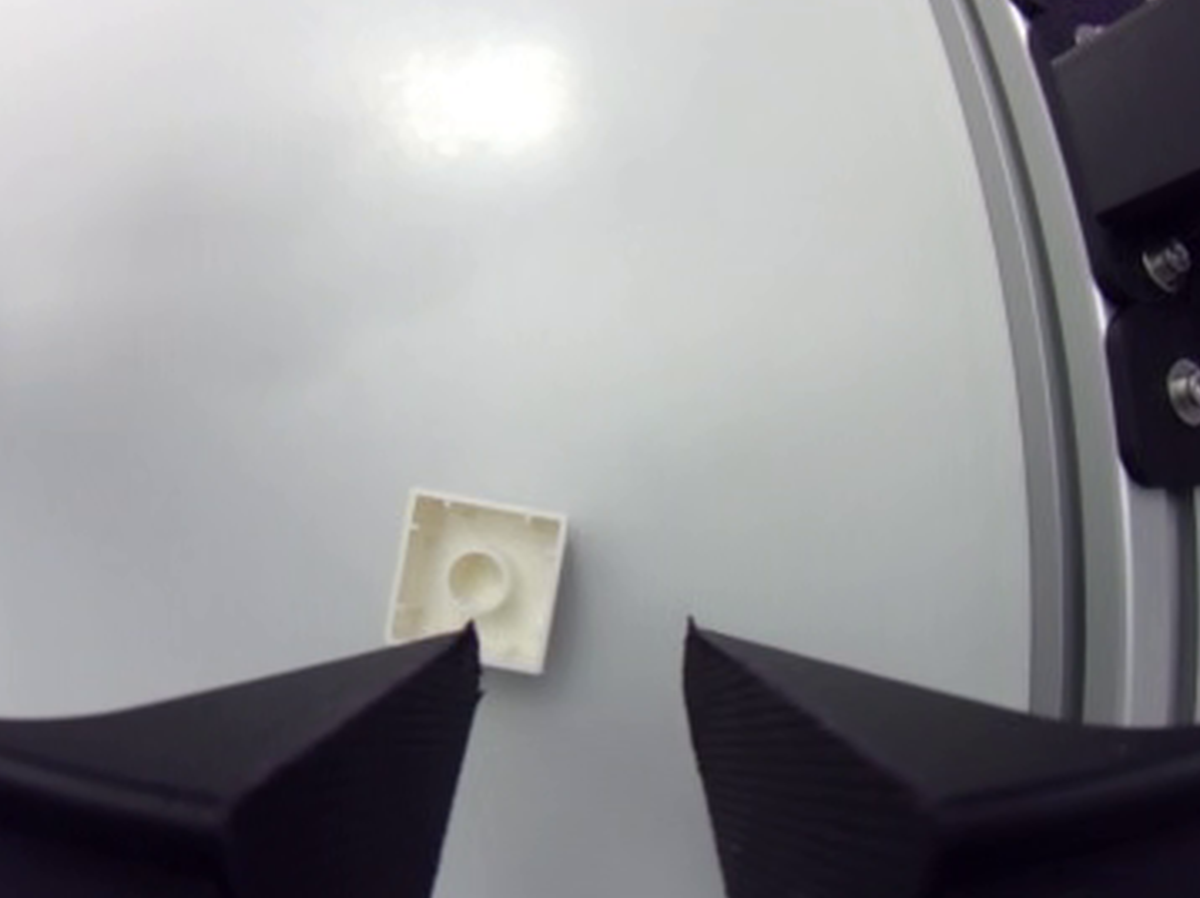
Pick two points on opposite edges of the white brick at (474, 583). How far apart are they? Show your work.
Physical size ≈ 3.5 cm
Edge pixels: (398, 570), (556, 598)
Apparent size = √((556 - 398)² + (598 - 570)²) = 160 px
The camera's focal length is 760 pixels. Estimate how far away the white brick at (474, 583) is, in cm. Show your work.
Distance = focal length · physical size / apparent size = 760 · 3.5 / 160 = 16.6 cm
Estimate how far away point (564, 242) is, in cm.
17.8
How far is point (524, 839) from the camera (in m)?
0.156
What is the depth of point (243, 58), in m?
0.190
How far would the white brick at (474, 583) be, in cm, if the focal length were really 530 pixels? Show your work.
Distance = focal length · physical size / apparent size = 530 · 3.5 / 160 = 11.6 cm
